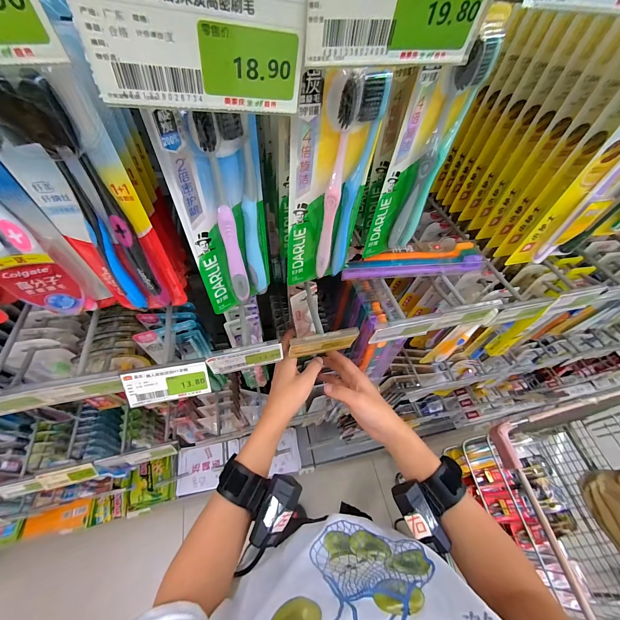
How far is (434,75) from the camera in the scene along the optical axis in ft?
0.640

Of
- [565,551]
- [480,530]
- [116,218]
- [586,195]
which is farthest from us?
[565,551]

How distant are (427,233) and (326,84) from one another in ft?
1.293

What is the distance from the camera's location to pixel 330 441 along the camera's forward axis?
45.50 inches

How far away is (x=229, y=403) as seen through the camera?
0.610 m

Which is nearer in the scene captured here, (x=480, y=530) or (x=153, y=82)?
(x=153, y=82)

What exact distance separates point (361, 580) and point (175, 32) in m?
0.380

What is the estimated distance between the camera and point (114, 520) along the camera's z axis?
0.931 metres

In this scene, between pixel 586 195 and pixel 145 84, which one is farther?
pixel 586 195

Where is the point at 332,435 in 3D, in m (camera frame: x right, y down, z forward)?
(0.093, 0.516, 1.159)

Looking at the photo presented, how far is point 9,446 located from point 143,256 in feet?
2.011

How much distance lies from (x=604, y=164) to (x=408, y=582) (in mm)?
410

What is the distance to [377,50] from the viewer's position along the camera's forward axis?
12.3 cm

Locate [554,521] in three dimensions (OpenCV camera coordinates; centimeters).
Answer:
(64.5, 55.9, 74.6)

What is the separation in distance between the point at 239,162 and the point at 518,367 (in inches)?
29.11

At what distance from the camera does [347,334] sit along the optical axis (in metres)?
0.325

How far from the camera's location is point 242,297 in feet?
0.966

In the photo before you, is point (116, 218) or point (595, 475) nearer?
point (116, 218)

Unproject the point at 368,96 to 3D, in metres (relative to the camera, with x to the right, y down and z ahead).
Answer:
(0.037, -0.133, 0.176)

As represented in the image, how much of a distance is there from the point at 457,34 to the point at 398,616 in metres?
0.357

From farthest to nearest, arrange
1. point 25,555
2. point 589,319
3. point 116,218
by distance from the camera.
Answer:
point 25,555 → point 589,319 → point 116,218

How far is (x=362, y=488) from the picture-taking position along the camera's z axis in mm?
1146

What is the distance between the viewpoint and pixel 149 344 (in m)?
0.354
